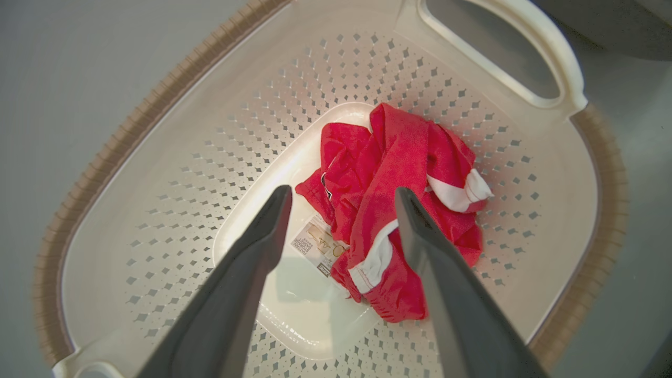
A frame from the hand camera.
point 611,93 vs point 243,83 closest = point 243,83
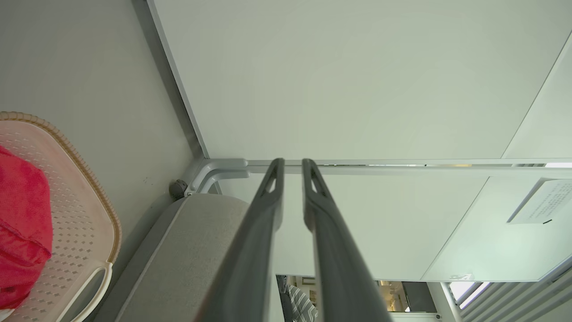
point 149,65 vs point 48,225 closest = point 48,225
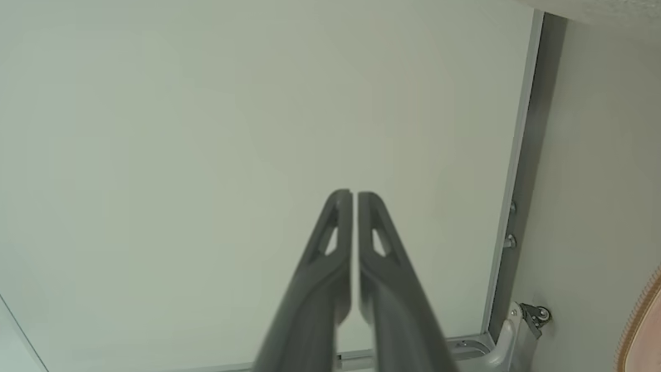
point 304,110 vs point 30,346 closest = point 304,110
